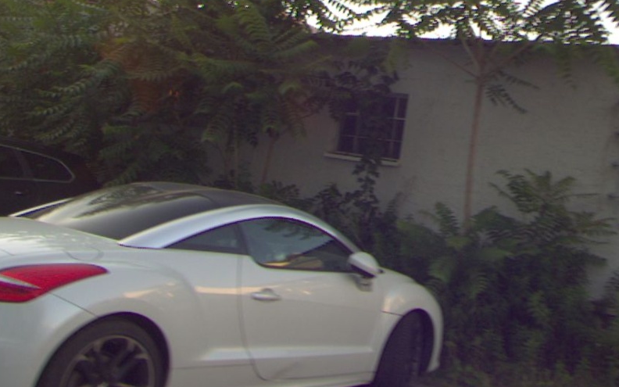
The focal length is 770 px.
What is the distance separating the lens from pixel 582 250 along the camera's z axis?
7.48m

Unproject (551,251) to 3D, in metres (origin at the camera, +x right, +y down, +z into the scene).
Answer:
(2.31, 0.53, 7.13)

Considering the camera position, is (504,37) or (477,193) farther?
(477,193)

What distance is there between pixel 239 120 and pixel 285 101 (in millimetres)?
540

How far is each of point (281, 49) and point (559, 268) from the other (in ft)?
11.8

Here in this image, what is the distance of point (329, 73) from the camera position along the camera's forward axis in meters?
9.45

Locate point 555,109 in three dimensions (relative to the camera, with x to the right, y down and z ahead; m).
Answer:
(2.55, -0.85, 7.75)

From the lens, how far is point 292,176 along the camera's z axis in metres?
9.68

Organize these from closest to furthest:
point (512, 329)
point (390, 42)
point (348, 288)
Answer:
point (348, 288), point (512, 329), point (390, 42)

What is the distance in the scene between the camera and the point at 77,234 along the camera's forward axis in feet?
14.4

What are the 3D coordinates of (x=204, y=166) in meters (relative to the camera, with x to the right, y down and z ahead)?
(-1.20, -0.31, 9.21)

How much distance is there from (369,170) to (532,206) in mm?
1898

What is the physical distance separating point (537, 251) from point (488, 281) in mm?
999

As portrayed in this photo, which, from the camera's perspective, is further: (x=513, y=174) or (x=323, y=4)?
(x=323, y=4)

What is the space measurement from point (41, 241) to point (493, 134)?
5.25 m

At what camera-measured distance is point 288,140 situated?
32.0 feet

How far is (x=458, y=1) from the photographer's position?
229 inches

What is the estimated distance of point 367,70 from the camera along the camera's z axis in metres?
8.40

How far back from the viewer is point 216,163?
34.2 ft

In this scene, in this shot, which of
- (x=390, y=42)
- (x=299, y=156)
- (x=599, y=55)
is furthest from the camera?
(x=299, y=156)

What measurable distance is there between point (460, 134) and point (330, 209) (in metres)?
1.70

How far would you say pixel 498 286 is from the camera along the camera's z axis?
719 cm

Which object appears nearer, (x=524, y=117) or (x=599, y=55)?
(x=599, y=55)
